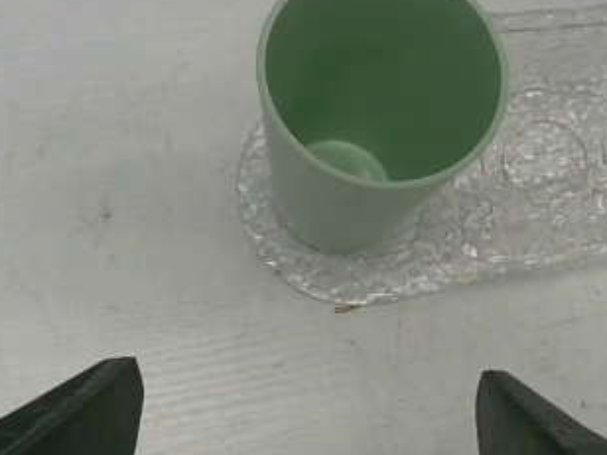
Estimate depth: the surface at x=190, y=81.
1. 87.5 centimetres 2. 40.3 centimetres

2.

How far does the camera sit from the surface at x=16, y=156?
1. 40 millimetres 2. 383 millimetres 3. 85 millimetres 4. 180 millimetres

2.

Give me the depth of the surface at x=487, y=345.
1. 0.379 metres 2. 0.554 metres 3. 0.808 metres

1.

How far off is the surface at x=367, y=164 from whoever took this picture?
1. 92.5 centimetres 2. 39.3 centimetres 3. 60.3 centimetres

2.

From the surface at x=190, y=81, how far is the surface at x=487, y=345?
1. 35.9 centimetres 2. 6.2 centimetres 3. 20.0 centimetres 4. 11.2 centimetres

3.

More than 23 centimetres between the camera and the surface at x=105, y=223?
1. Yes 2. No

1.

